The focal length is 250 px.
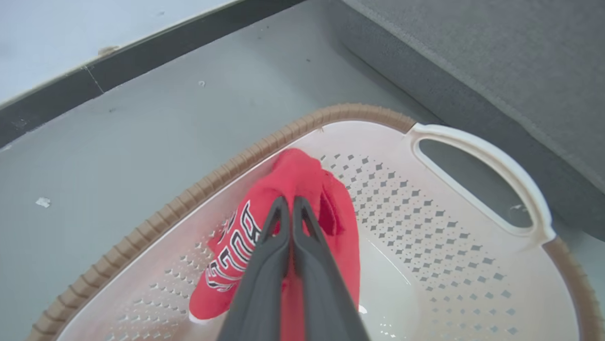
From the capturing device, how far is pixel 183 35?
0.38 metres

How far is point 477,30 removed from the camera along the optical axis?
0.22 m

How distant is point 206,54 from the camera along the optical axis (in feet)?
1.37

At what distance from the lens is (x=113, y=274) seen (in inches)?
5.38

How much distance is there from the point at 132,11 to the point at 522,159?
0.48 m

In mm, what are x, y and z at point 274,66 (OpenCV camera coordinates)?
(-47, -178, 431)

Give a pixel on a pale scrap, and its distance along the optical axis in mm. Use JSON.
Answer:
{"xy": [43, 202], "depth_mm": 274}

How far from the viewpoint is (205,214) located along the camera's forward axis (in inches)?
6.61

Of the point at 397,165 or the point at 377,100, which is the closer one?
the point at 397,165

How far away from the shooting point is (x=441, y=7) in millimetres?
230

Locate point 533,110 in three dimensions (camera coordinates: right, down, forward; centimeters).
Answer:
(20.9, -5.5, 22.4)

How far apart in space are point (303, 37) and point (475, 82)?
327 mm

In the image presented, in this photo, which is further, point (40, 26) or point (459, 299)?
point (40, 26)

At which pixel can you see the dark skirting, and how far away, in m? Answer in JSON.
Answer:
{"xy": [172, 41], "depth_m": 0.370}

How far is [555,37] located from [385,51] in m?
0.15

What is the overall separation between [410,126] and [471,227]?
87mm

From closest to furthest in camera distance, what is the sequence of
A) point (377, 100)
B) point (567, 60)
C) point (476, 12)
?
1. point (567, 60)
2. point (476, 12)
3. point (377, 100)

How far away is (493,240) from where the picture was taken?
17.6 centimetres

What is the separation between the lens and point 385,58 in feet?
0.99
